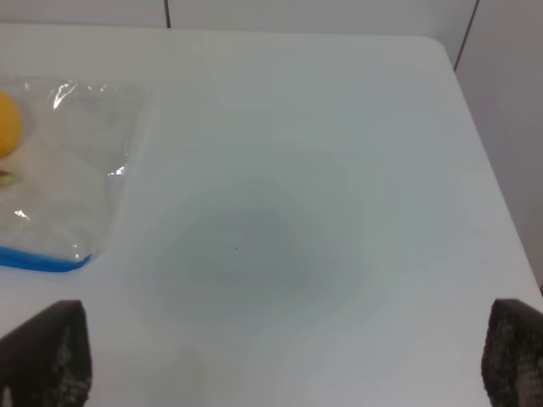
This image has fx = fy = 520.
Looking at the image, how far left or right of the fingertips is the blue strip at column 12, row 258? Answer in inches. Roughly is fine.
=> left by 8 inches
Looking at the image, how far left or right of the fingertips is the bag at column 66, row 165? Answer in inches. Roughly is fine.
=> left by 8 inches
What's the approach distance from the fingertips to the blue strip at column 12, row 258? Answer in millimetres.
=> 280 millimetres
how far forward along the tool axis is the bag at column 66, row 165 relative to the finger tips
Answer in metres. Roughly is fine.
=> 0.39 metres
